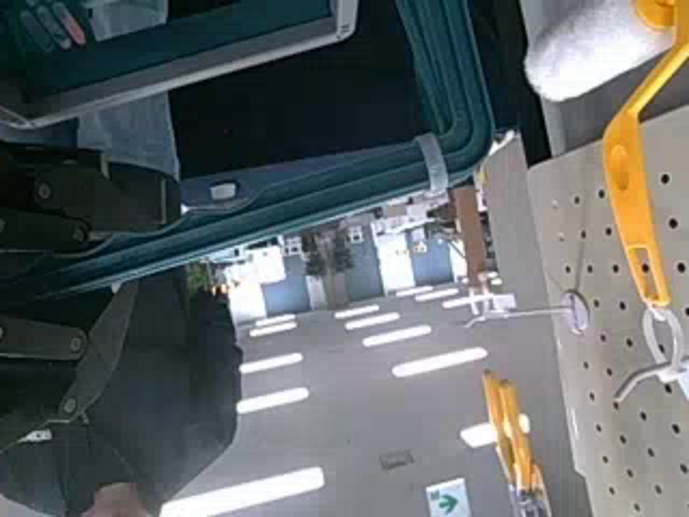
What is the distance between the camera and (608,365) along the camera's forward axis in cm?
37.8

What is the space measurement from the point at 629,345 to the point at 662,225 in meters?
0.102

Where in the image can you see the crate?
(169,65)

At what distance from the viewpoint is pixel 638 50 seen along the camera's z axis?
0.202 m

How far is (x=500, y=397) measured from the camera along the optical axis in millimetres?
386

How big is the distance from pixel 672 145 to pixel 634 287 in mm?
104

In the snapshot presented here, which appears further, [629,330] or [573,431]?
[573,431]

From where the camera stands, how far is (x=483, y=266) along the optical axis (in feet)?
1.271

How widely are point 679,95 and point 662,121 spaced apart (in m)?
0.043

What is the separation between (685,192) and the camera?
281 mm

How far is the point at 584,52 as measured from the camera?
0.222m

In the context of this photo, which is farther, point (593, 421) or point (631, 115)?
point (593, 421)

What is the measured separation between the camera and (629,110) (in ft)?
0.699

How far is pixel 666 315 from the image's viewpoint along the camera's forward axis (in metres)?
0.222

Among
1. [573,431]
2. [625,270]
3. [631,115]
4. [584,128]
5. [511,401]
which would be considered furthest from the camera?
[573,431]

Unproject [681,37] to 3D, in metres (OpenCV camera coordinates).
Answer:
(0.133, -0.088, 0.184)

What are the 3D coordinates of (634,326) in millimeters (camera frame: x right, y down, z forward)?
(215, 51, 342)

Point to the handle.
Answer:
[444,72]

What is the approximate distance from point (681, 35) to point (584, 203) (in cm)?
20.2
